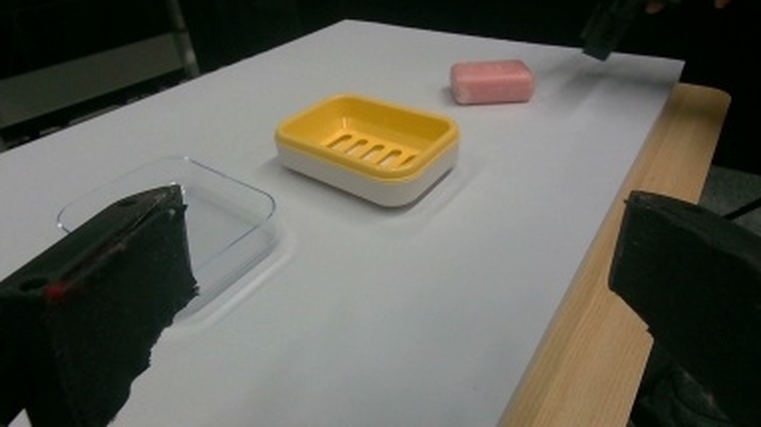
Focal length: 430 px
1. What does the yellow soap dish measure across?
(a) 2.8 inches
(b) 5.4 inches
(b) 5.4 inches
2. What's the depth of the pink soap bar in this frame?
(a) 72.2 inches
(b) 16.7 inches
(c) 8.0 inches
(d) 34.7 inches
(b) 16.7 inches
3. Measure the straight-line distance from the pink soap bar near column 487, row 82 to the yellow soap dish near column 366, row 143.
(a) 5.9 inches
(b) 10.3 inches
(a) 5.9 inches
4. Actual length of the pink soap bar, please.
(a) 3.1 inches
(b) 4.4 inches
(a) 3.1 inches
